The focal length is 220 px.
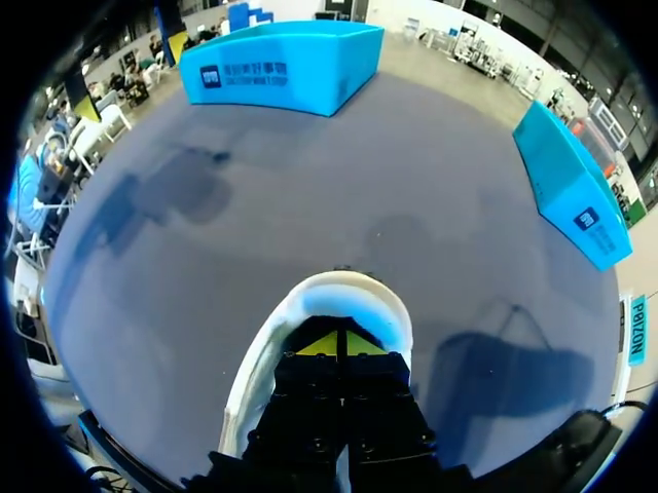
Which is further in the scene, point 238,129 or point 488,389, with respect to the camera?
point 238,129

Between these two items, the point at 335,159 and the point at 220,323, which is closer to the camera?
the point at 220,323

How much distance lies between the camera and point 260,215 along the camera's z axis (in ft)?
0.70

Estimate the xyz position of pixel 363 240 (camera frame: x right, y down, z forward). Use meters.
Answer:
(0.020, -0.012, 0.213)

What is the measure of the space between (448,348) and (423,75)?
0.71m

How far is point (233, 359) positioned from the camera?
15.6cm

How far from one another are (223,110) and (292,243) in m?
0.33

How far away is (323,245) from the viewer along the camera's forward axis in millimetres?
207

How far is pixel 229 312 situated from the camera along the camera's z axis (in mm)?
172

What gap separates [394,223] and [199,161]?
0.28m

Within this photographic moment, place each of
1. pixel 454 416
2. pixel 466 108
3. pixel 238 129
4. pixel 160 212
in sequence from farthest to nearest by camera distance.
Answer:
pixel 466 108 > pixel 238 129 > pixel 160 212 > pixel 454 416

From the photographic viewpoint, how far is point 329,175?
0.24 metres

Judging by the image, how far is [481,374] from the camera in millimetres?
166

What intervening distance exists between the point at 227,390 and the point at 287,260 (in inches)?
5.42

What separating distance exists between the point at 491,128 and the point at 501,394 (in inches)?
21.41

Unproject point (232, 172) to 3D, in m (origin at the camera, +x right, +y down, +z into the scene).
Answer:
(-0.141, -0.103, 0.237)

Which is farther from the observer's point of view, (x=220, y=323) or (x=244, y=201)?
(x=244, y=201)

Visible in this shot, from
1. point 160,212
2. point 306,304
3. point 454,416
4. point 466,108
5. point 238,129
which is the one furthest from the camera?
point 466,108

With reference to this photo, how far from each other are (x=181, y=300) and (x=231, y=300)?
2.40 inches

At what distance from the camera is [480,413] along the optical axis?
0.484 feet

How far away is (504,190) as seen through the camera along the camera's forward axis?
0.28 m

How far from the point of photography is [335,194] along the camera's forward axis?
9.18 inches

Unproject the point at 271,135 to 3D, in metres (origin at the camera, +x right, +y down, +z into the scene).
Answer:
(-0.104, -0.172, 0.270)
